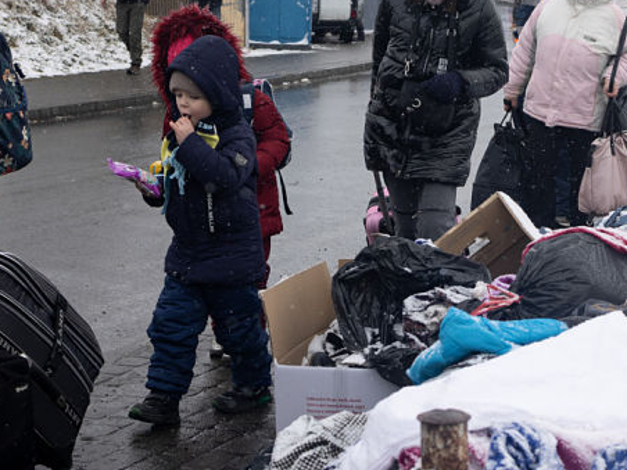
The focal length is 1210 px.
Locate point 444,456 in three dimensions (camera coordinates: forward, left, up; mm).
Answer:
(2115, -229, -387)

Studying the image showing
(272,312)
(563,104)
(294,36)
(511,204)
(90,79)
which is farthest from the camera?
(294,36)

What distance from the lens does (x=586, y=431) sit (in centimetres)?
307

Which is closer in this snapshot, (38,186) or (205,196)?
(205,196)

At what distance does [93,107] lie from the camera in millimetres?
14512

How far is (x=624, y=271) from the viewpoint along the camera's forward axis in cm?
438

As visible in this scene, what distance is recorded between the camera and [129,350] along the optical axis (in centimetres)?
576

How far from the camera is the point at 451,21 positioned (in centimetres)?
539

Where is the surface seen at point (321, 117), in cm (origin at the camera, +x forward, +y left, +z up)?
(1391, -9, 135)

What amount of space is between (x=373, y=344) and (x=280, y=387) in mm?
405

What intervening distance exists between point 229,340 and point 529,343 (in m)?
1.46

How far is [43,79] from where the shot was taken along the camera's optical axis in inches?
675

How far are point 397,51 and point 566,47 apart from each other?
4.23 ft

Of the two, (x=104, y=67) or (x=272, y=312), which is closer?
(x=272, y=312)

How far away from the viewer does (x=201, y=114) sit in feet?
15.1

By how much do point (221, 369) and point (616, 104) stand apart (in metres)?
2.52

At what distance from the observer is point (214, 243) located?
462 cm

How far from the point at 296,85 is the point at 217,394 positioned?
1279cm

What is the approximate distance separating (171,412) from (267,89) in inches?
55.8

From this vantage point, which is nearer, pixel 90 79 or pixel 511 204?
pixel 511 204

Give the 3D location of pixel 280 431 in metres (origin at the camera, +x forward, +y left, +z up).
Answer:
(3.67, 0.09, -0.59)

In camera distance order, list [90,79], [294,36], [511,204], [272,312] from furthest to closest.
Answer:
1. [294,36]
2. [90,79]
3. [511,204]
4. [272,312]

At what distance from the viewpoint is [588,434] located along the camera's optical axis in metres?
3.05
